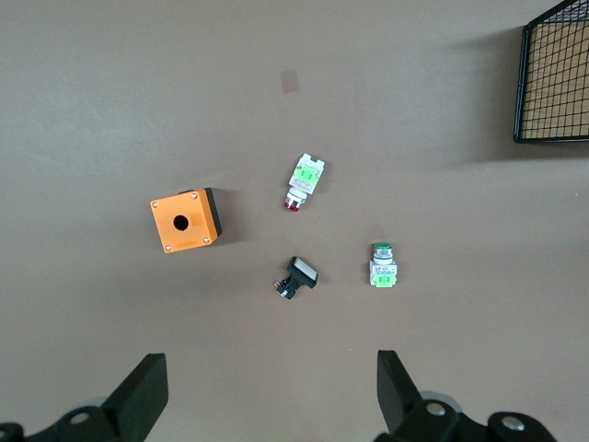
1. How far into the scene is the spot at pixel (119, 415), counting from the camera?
Maybe 11.2 cm.
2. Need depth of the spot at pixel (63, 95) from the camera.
Roughly 52.8 cm from the viewpoint.
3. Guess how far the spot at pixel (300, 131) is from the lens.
I'd estimate 52.5 cm.
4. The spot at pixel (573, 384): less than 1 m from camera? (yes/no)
yes
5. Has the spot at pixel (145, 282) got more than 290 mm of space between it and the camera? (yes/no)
yes
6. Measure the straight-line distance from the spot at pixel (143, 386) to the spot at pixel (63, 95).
I get 55.8 cm.
